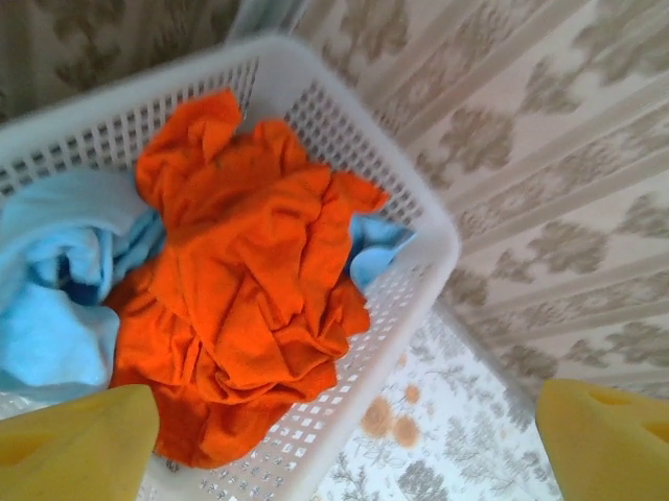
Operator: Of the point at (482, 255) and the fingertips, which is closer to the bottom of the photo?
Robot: The fingertips.
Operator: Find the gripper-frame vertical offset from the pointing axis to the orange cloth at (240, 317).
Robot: Down 3.3 inches.
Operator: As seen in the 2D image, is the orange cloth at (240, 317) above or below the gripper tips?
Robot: Above.
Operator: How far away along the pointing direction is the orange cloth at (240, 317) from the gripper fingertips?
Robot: 6.0 inches.
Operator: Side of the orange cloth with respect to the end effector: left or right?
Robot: Left.
